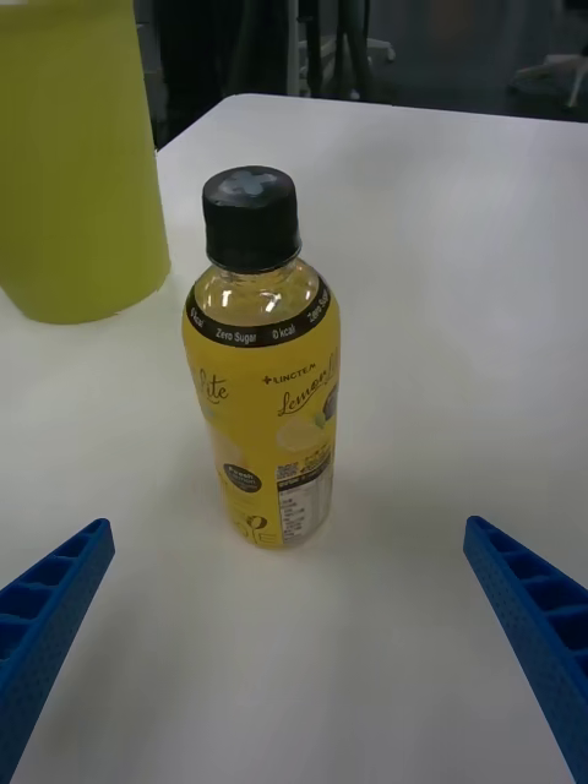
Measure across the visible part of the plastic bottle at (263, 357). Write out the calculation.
Physical size ≈ 5.8 cm
Opposite edges: (188, 357), (338, 357)
Apparent size = 338 - 188 = 150 px
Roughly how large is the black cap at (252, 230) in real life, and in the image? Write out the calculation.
Physical size ≈ 3.4 cm
Opposite edges: (246, 167), (256, 272)
Apparent size = √((256 - 246)² + (272 - 167)²) = 105 px
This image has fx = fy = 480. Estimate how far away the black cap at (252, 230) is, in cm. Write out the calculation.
Depth = focal length · physical size / apparent size = 480 · 3.4 / 105 = 15.5 cm
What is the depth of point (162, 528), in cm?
29.6
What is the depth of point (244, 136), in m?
0.705
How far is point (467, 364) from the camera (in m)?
0.382
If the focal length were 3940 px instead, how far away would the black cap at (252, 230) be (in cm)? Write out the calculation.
Depth = focal length · physical size / apparent size = 3940 · 3.4 / 105 = 127.6 cm
